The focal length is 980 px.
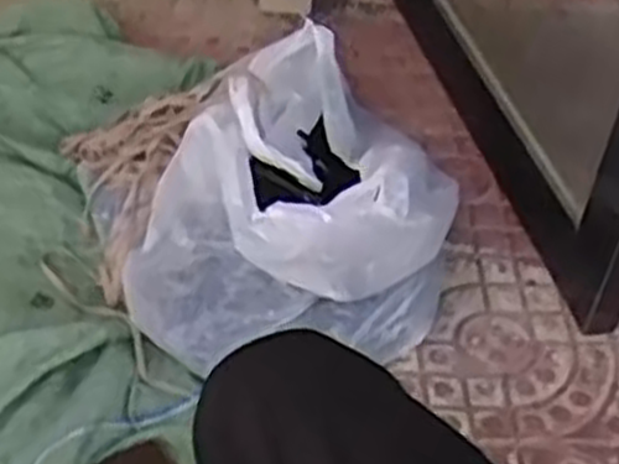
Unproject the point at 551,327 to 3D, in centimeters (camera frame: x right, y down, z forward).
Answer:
(26.8, 10.6, 108.9)

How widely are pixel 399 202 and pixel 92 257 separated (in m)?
0.379

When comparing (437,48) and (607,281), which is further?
(437,48)

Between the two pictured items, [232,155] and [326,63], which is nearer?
[232,155]

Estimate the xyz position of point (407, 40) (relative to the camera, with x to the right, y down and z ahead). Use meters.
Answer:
(0.140, -0.272, 1.386)

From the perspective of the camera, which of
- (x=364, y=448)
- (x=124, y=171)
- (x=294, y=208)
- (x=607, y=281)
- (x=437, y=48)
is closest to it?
(x=364, y=448)

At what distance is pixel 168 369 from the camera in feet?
3.225

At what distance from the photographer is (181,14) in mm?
1445

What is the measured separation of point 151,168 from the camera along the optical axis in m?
1.054

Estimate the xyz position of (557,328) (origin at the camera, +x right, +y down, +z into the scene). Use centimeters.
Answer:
(27.4, 10.7, 108.6)

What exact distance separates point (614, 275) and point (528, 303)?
173 mm

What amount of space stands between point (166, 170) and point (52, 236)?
0.173 metres

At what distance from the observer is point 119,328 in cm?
97.9

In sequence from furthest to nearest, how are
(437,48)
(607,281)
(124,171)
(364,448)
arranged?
1. (437,48)
2. (124,171)
3. (607,281)
4. (364,448)

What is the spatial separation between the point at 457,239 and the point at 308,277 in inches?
13.20

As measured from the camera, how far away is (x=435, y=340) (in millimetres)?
1063

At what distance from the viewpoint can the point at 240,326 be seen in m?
0.940

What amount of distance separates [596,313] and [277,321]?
0.313m

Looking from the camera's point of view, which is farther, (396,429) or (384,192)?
(384,192)

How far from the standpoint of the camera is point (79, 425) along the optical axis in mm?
913

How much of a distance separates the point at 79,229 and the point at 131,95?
0.227 meters

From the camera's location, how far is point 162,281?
93.9 cm

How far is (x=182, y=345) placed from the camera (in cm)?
94.9
